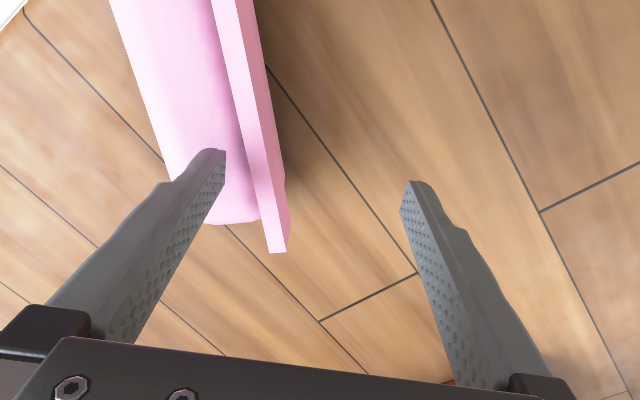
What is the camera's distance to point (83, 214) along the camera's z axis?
0.257m

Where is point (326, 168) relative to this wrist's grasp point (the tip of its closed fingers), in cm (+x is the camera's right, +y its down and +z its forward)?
(0.6, -1.2, 6.8)

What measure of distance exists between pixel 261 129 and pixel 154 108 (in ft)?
0.198

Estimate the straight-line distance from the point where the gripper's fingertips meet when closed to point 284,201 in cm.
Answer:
2.4

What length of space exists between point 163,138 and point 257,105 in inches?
2.45

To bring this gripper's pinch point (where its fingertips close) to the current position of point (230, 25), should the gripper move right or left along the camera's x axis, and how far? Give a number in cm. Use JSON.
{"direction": "left", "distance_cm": 2.9}

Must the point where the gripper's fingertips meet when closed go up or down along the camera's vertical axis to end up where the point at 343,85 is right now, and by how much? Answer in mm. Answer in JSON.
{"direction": "up", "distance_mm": 57}

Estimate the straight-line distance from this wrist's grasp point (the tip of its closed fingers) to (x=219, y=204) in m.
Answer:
0.057

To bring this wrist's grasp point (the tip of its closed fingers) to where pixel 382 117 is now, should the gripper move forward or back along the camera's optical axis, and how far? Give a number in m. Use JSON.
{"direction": "forward", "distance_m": 0.052}

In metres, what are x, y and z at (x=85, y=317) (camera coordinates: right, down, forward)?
(-0.045, 0.023, 0.072)

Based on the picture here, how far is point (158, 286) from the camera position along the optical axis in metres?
0.099

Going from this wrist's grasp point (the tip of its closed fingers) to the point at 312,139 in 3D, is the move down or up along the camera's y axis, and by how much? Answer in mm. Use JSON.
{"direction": "up", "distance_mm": 29}

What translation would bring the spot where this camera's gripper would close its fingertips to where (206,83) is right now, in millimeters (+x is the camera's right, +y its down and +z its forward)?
(-48, -43, -4)

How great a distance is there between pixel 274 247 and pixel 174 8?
0.109 meters

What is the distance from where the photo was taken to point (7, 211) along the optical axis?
0.846 ft

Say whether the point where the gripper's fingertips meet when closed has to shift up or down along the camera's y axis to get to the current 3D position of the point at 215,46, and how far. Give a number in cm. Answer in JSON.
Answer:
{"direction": "up", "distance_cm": 5.7}

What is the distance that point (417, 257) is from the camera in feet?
0.453

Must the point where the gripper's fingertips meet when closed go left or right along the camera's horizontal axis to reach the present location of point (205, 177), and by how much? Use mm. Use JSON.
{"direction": "left", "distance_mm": 40}

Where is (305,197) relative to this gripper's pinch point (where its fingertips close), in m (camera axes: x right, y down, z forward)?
(-0.008, 0.006, 0.079)

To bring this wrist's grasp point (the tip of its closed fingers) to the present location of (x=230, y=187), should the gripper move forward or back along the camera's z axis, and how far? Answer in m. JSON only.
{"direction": "forward", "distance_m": 0.020}
